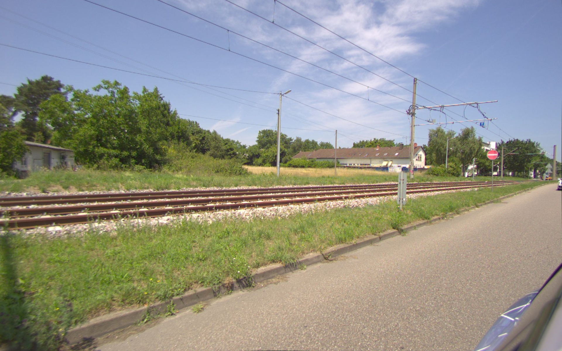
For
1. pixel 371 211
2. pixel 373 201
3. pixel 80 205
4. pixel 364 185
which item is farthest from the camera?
pixel 364 185

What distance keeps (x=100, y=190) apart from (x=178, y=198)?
11.5ft

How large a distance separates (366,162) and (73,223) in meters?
75.7

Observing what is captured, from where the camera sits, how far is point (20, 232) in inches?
182

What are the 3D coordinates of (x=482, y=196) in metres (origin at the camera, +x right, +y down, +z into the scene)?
(9.83, 1.13, 13.92)

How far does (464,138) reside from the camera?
7296cm

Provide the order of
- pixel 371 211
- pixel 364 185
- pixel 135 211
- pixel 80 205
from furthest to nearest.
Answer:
1. pixel 364 185
2. pixel 371 211
3. pixel 80 205
4. pixel 135 211

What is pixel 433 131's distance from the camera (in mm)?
78415

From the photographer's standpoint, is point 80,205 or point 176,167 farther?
point 176,167

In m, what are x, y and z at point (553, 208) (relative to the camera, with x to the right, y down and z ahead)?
(11.91, 1.52, 12.51)

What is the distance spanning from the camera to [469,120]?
27.1m

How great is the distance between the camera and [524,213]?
1084 centimetres

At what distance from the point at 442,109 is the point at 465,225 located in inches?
958

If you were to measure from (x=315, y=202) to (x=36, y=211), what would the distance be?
729 centimetres

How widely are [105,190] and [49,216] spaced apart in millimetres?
4662

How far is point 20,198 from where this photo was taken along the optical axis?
26.7 ft

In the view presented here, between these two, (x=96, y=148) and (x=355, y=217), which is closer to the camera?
(x=355, y=217)

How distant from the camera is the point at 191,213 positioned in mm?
6459

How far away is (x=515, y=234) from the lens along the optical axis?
7235mm

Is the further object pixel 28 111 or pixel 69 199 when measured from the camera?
pixel 28 111

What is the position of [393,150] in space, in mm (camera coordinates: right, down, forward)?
(29486, -5394, 73718)

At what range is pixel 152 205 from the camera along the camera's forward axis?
25.2 feet

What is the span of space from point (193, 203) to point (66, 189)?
5001mm
